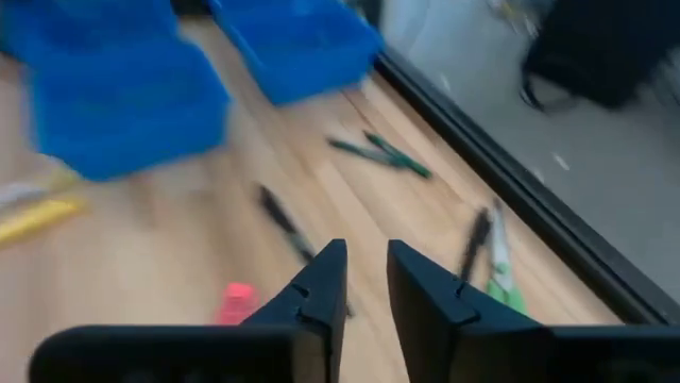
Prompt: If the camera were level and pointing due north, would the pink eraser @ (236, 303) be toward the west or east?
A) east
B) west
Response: B)

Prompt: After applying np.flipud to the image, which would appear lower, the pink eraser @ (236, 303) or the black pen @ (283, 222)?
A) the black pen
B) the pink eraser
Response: A)

